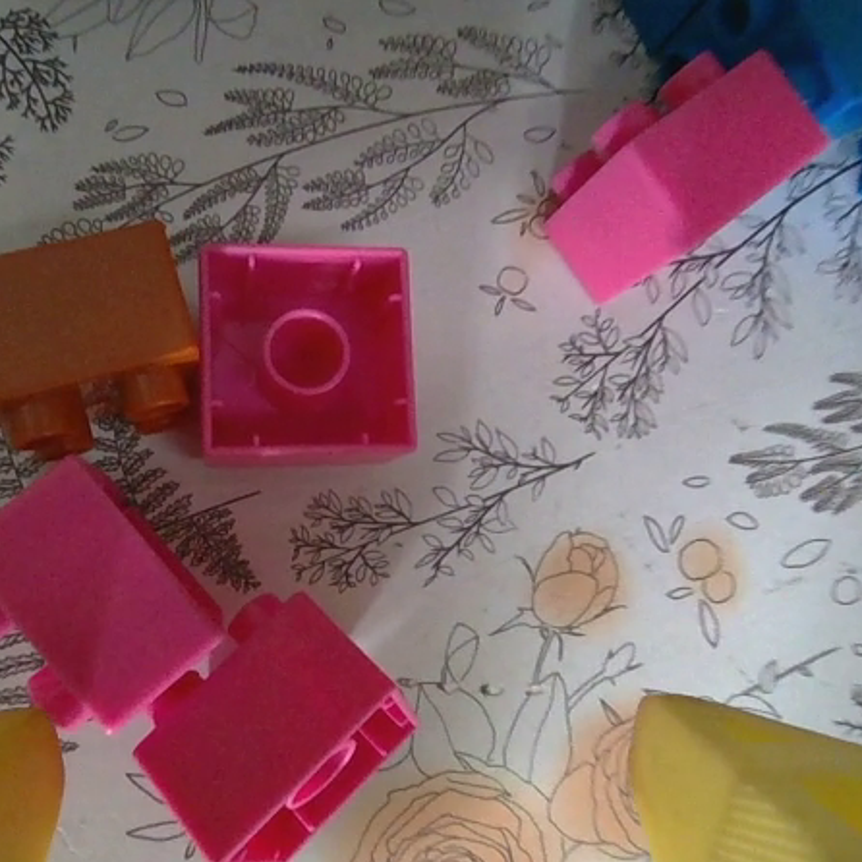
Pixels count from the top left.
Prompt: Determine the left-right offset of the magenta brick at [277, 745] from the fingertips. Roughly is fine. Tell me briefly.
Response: Estimate: 1 cm to the left.

